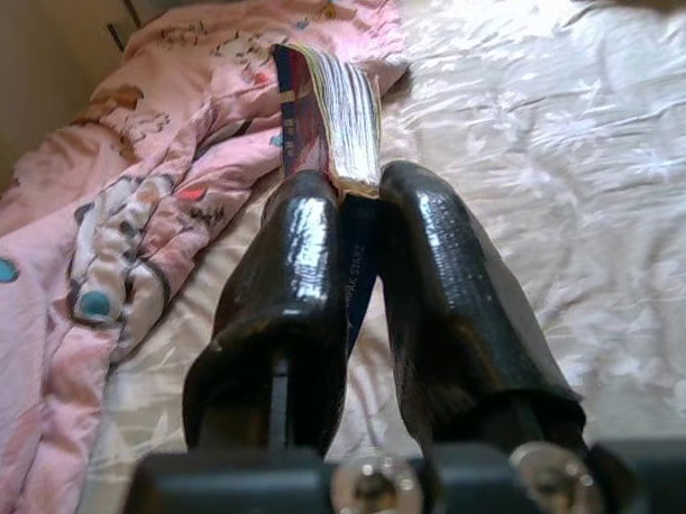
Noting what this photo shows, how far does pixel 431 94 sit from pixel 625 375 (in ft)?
1.635

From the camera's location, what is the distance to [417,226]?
72 millimetres

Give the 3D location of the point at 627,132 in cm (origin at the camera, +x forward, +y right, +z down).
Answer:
(51.7, 33.3, -14.6)

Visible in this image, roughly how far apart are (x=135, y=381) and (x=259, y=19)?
0.931 m

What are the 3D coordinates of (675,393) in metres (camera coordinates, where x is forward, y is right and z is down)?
(0.300, 0.226, 0.093)

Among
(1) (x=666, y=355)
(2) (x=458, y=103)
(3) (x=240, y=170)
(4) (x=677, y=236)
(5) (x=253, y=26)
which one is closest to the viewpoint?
(1) (x=666, y=355)

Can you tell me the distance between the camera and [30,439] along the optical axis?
335 mm

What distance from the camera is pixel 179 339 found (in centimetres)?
42.2

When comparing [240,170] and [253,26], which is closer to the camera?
[240,170]

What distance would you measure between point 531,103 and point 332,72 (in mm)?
576

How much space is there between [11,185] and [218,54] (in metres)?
0.467

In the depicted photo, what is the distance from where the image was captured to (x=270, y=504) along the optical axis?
0.050 m

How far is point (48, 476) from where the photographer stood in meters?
0.324

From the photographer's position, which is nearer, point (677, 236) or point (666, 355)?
point (666, 355)

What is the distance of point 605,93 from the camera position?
1.927 feet

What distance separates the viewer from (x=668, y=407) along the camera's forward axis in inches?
11.62

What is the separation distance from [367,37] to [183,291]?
0.634 metres

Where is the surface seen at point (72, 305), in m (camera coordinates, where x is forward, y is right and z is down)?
(0.416, -0.253, 0.045)

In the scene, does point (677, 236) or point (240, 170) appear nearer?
point (677, 236)

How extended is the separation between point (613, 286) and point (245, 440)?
384mm

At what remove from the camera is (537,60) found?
691 millimetres

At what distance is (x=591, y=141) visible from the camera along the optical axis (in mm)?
519

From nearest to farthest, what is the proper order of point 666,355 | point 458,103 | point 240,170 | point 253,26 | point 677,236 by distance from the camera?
point 666,355
point 677,236
point 240,170
point 458,103
point 253,26
